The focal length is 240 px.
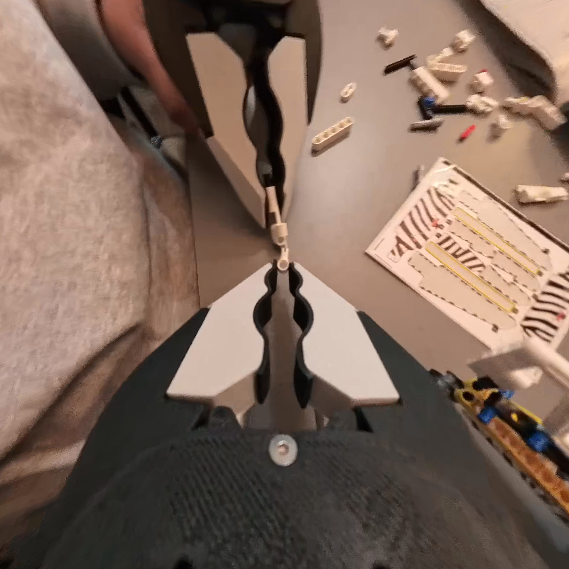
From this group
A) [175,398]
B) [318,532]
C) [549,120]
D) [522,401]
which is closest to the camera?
[318,532]

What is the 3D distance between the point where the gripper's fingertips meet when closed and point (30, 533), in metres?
0.322

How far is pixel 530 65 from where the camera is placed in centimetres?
20.6

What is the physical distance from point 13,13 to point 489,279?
1.085 feet

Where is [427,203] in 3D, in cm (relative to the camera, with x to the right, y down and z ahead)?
(11.1, -6.3, 18.5)

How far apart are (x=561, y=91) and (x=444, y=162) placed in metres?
0.115

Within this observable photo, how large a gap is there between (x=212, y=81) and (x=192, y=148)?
88mm

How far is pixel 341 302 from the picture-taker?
99 mm

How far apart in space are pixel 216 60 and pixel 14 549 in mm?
402

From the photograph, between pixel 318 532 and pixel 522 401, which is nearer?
pixel 318 532

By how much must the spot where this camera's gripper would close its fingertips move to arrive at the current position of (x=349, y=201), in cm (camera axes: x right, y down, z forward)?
(5.2, -5.2, 3.7)

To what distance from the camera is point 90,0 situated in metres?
0.146

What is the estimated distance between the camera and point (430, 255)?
0.179 meters

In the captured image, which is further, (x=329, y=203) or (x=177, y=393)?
(x=329, y=203)

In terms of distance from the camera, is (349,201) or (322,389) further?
(349,201)

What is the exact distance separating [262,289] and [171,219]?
0.144 meters

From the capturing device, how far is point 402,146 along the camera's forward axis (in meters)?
0.201

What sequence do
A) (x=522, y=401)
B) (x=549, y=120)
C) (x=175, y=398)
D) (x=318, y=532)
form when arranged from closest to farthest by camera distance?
1. (x=318, y=532)
2. (x=175, y=398)
3. (x=522, y=401)
4. (x=549, y=120)

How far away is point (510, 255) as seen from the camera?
0.179 metres

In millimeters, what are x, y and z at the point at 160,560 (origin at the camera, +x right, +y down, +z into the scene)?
(-19, 43, 37)

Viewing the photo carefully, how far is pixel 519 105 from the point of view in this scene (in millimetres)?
202

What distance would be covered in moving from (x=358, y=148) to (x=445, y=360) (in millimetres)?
177

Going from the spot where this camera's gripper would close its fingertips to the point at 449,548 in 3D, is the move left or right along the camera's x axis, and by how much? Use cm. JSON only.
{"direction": "right", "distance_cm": 2.6}

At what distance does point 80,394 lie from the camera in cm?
14.7

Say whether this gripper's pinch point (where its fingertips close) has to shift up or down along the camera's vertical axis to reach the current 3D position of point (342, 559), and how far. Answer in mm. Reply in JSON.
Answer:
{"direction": "down", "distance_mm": 57}

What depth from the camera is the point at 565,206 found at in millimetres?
190

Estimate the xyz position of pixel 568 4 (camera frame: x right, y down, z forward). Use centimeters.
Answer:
(25.0, -24.7, 21.1)
